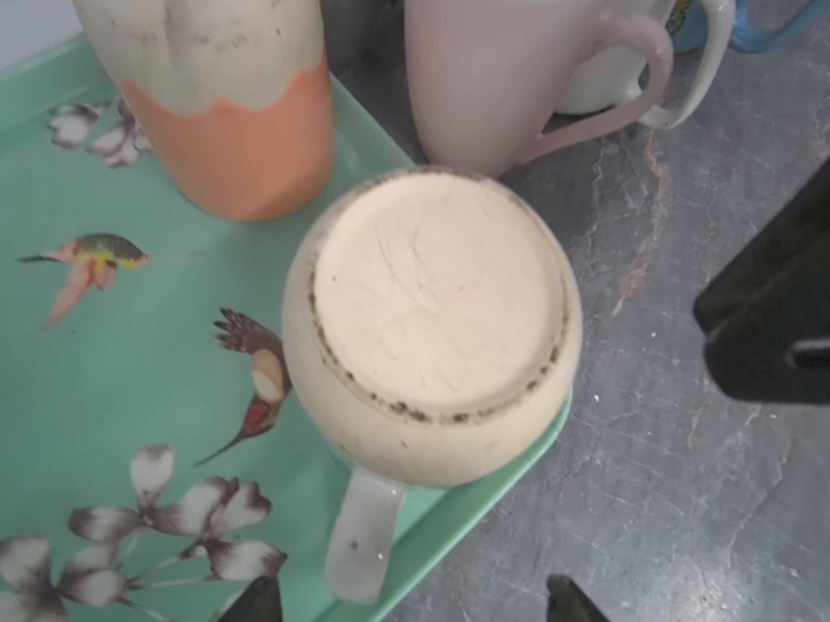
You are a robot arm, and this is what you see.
Tell me whether the jaws would still fall short of the pale pink mug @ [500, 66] once pushed 0.074 meters along their axis.
yes
Tell me whether the jaws would still fall short of the tray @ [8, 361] once pushed 0.06 meters along their axis.
yes
Say whether the tray is left of the gripper.
yes
On which side, left or right, of the fingers is the pale pink mug?
right
